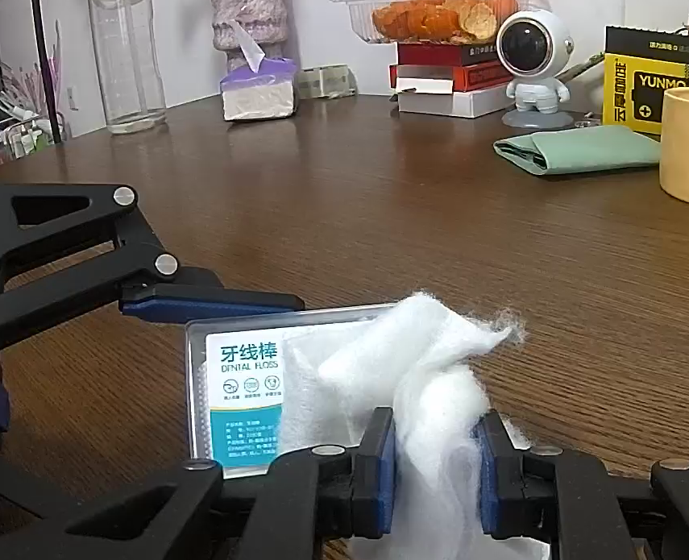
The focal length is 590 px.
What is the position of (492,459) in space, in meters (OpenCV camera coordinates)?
(0.025, 0.031, 0.097)

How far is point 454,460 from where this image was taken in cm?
11.6

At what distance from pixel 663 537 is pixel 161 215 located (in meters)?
0.47

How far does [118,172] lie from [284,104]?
0.24 metres

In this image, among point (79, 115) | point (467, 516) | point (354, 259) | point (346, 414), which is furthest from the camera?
point (79, 115)

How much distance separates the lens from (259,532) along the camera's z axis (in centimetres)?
6.9

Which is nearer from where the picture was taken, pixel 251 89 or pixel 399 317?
pixel 399 317

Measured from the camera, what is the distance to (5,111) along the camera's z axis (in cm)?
218.1

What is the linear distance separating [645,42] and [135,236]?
54.4 cm

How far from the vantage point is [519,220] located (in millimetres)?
384

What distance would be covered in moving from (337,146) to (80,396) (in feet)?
1.39

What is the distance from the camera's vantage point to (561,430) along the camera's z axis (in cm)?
20.2

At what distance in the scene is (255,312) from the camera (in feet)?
0.63

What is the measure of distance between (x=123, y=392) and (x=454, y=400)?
18.7 centimetres

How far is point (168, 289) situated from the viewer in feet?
0.60

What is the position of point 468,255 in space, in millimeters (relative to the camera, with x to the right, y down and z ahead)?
(72, -14, 344)

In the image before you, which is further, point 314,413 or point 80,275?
point 80,275

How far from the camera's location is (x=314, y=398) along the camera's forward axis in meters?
0.14

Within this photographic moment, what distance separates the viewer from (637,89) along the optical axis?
0.54m

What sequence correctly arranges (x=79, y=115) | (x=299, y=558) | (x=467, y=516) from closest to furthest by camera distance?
1. (x=299, y=558)
2. (x=467, y=516)
3. (x=79, y=115)

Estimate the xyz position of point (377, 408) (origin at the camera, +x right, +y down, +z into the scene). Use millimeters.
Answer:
(7, 28, 130)

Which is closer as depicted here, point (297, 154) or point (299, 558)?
point (299, 558)

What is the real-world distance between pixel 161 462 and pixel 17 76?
2.57 metres
